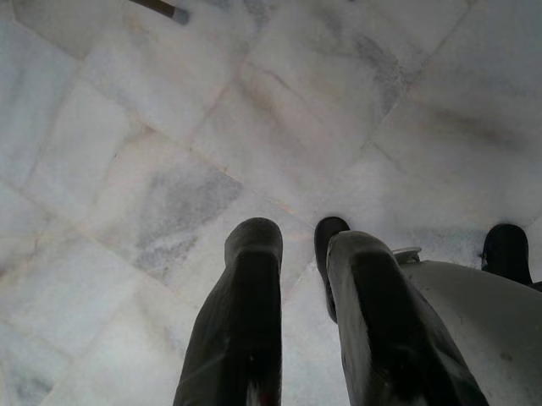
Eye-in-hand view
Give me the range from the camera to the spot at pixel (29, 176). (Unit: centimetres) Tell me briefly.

Depth: 69.6 centimetres.

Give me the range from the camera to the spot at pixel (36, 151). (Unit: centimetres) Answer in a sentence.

It's about 69.4 centimetres away.

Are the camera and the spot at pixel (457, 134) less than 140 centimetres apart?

Yes.

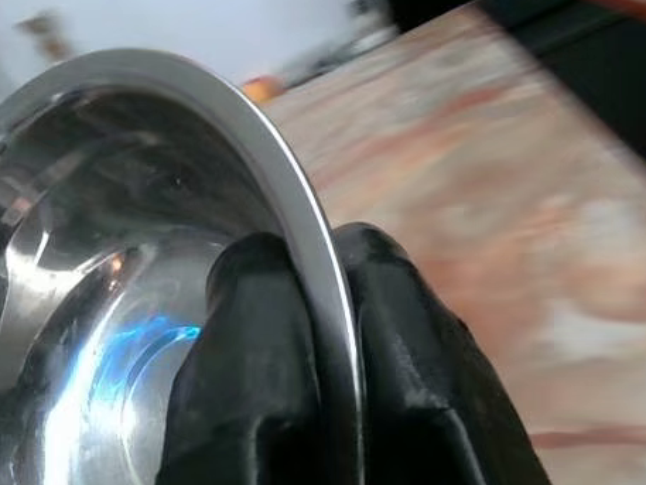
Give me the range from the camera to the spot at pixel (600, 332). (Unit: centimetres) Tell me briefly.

Depth: 24.4 centimetres.

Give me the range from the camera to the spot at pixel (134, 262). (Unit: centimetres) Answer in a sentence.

It's about 14.1 centimetres away.

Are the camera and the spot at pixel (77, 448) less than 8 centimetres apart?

No.

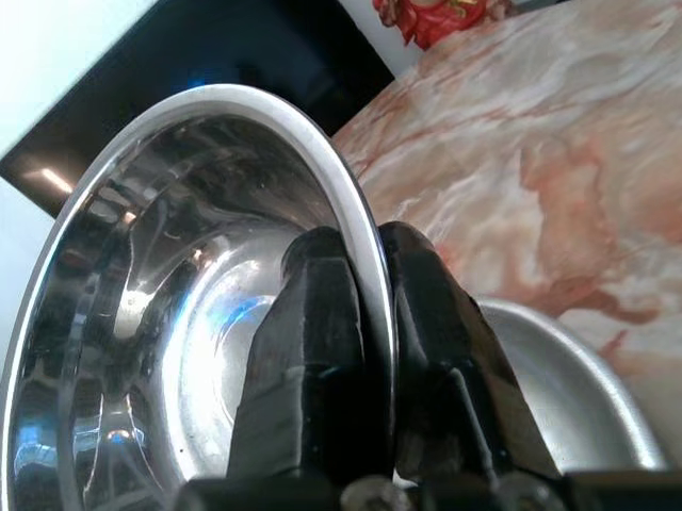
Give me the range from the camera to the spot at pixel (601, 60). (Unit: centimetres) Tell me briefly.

Depth: 36.2 centimetres.

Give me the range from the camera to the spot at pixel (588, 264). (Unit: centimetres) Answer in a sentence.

It's about 22.8 centimetres away.

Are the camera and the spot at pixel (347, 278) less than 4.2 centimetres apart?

No.

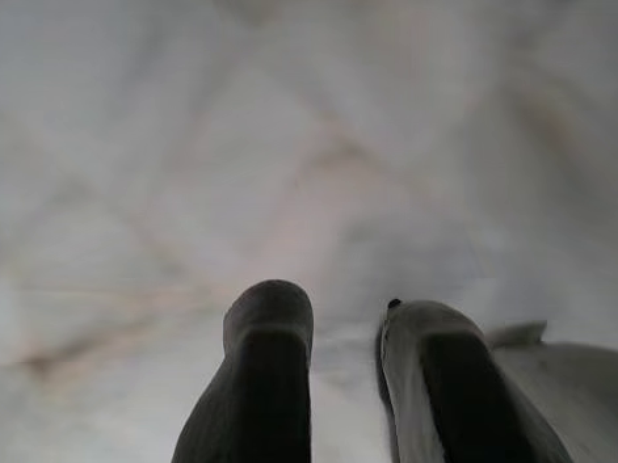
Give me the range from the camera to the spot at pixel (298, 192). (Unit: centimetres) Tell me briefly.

Depth: 67.2 centimetres.

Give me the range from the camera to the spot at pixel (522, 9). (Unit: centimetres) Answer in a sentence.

It's about 74.5 centimetres away.

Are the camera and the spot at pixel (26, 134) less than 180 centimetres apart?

Yes.

